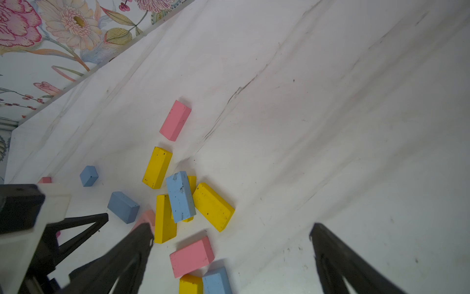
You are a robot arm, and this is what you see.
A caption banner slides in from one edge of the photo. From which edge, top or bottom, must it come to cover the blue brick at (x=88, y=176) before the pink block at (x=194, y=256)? top
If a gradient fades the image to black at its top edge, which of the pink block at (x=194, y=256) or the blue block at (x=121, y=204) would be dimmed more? the blue block
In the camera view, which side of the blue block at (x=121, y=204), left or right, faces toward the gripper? right
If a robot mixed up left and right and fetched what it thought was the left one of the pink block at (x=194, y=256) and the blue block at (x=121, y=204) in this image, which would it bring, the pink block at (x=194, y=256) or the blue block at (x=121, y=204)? the pink block
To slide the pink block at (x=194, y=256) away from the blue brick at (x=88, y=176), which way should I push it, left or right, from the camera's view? right
